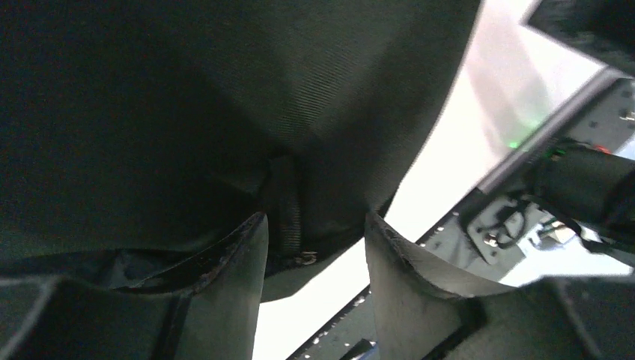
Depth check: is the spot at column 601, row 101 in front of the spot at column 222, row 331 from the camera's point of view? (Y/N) N
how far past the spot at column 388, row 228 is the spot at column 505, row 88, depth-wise 13.2 centimeters
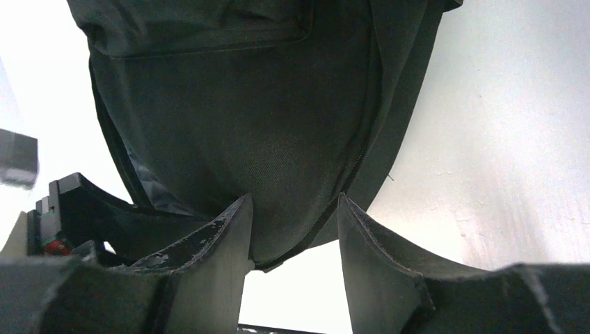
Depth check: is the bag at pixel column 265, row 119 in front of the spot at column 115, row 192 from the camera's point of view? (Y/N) Y
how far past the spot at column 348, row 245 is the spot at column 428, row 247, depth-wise 12.1 centimeters
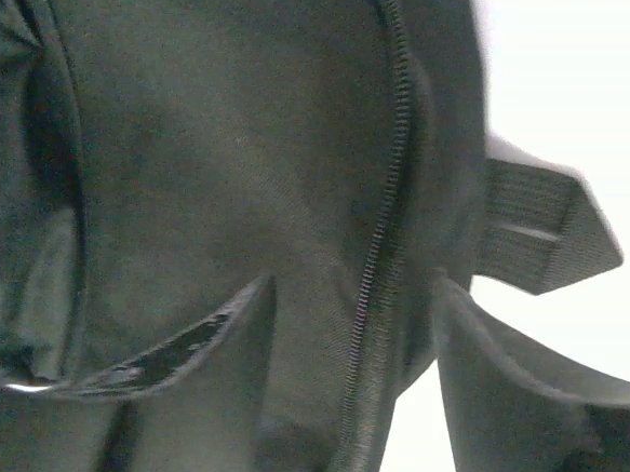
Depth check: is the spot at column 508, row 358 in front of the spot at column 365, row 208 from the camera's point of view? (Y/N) Y
